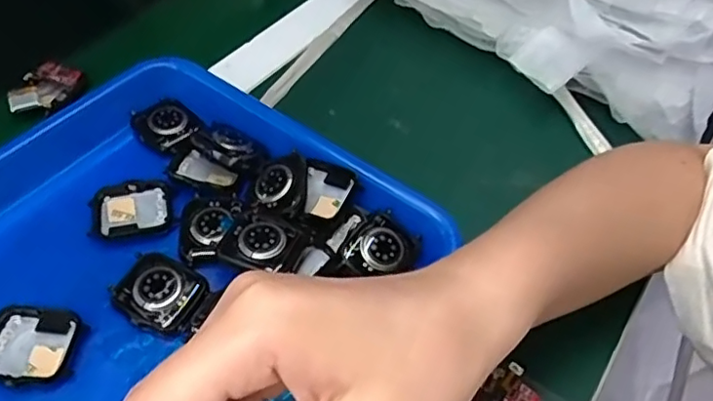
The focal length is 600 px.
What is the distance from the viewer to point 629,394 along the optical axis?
0.717 metres

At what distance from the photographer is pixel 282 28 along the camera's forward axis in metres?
0.487

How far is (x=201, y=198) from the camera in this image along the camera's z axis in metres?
0.348

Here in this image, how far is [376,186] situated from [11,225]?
211 millimetres

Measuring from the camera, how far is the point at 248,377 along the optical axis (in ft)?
0.539

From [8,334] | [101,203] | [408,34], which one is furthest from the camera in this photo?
[408,34]

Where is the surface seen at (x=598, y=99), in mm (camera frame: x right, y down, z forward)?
(175, -74, 436)

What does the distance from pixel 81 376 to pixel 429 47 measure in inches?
13.91

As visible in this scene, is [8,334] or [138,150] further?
[138,150]

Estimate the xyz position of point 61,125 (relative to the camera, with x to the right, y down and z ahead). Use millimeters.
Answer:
(-189, -48, 375)

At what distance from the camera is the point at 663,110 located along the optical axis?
417 millimetres

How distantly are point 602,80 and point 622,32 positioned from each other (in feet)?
0.119

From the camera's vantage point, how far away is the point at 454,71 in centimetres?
49.1

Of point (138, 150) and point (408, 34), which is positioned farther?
point (408, 34)

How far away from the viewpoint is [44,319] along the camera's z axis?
0.297 m

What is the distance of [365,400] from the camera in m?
0.171

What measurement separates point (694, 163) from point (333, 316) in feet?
0.759

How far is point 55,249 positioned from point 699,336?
34.1 centimetres

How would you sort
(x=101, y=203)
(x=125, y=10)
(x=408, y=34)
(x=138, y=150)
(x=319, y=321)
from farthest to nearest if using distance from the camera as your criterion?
(x=125, y=10)
(x=408, y=34)
(x=138, y=150)
(x=101, y=203)
(x=319, y=321)

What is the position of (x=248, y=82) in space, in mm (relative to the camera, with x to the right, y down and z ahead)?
(-86, -93, 465)

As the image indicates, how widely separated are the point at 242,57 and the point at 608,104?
0.277m

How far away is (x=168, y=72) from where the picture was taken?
396mm

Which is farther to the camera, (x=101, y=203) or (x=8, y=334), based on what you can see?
(x=101, y=203)
